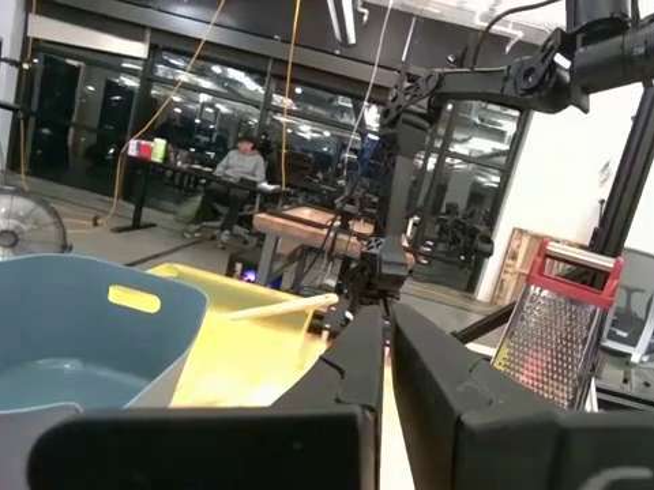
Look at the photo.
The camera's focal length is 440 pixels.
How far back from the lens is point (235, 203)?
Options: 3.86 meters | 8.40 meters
3.86 meters
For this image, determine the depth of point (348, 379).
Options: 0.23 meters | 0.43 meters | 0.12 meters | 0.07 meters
0.07 meters
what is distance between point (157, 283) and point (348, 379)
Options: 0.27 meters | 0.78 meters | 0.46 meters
0.46 meters
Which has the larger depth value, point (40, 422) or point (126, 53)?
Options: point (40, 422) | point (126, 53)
point (126, 53)
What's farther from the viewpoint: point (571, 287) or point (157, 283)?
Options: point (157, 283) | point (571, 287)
point (571, 287)
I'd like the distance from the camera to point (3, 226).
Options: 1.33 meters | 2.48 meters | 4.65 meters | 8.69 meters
2.48 meters
